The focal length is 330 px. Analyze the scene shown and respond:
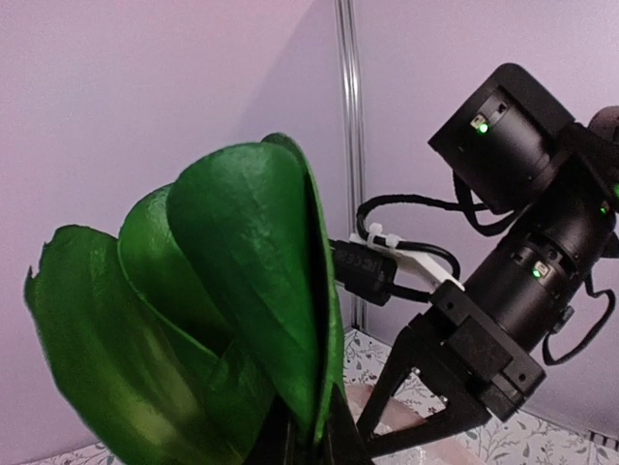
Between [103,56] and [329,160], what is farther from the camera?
[329,160]

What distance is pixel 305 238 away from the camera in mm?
83

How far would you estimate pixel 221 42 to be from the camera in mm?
508

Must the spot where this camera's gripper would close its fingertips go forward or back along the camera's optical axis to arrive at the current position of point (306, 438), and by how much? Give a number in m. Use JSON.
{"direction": "back", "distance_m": 0.027}

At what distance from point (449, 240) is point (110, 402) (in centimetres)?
62.9

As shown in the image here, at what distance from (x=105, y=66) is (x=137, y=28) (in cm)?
8.1

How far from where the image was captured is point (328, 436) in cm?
6.5

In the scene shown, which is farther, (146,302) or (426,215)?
(426,215)

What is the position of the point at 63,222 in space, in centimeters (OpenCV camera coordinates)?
(-36.3, -0.9, 40.0)

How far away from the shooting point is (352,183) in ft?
2.505

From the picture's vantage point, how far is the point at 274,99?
1.971 ft

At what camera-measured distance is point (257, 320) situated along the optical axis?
73 mm

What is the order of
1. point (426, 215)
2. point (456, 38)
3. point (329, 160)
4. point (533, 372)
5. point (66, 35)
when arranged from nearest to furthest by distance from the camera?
point (533, 372) < point (66, 35) < point (456, 38) < point (426, 215) < point (329, 160)

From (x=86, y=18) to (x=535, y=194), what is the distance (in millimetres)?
584

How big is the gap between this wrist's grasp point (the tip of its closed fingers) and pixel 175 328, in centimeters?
5.2

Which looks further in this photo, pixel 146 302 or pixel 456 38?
pixel 456 38

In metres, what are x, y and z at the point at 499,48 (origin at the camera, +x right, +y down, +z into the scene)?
(0.326, -0.303, 0.436)

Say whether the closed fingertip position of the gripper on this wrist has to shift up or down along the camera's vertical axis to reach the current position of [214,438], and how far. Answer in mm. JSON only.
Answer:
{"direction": "down", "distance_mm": 25}

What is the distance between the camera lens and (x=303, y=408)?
69 mm

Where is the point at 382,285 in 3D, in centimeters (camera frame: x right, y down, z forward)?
(4.3, 3.2, 18.2)

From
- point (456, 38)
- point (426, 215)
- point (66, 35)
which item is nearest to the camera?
point (66, 35)

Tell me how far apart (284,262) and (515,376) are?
0.111 m

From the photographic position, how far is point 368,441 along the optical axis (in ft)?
0.514

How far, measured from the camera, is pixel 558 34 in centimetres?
34.7

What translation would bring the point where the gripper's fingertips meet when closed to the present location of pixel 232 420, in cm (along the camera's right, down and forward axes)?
(-2.5, 1.3, 0.2)
